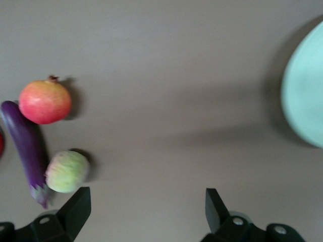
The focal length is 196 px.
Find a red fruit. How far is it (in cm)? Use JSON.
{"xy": [45, 100], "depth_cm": 30.9}
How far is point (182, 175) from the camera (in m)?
0.394
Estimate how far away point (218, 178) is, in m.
0.387
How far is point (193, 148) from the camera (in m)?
0.375
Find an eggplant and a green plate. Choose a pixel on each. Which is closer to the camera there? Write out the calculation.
Eggplant: at (28, 151), depth ≈ 37.7 cm
Green plate: at (305, 96), depth ≈ 31.7 cm
Comparison: 31.7 < 37.7
Closer to the camera: green plate
